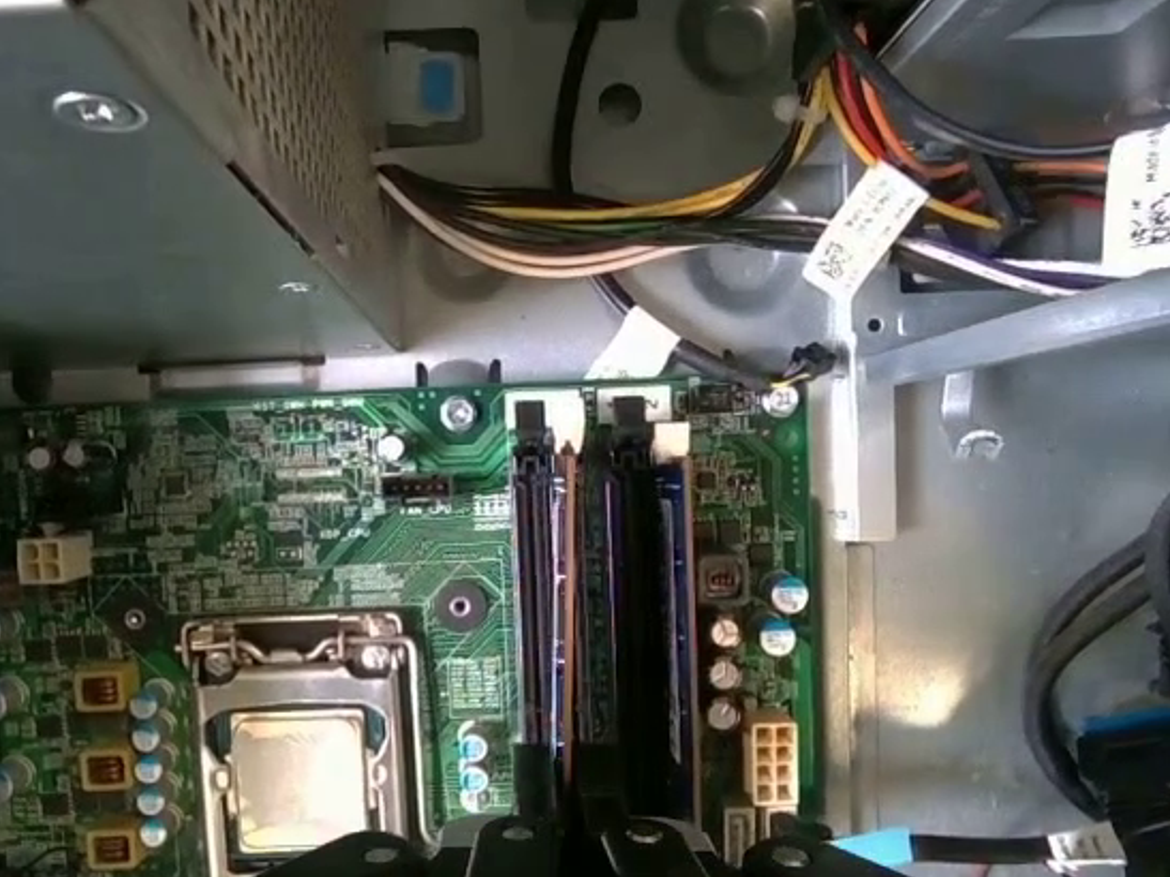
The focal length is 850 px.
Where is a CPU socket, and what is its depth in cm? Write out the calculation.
Position in the image: (309, 698)
Edge pixels: (203, 756), (417, 729)
Span in pixels = √((417 − 203)² + (756 − 729)²) = 216 px
Real span ≈ 4.9 cm
Depth = focal length × real span ÷ span in pixels = 850 × 4.9 ÷ 216 = 19.3 cm
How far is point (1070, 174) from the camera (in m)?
0.186
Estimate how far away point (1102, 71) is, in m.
0.149
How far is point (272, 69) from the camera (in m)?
0.092
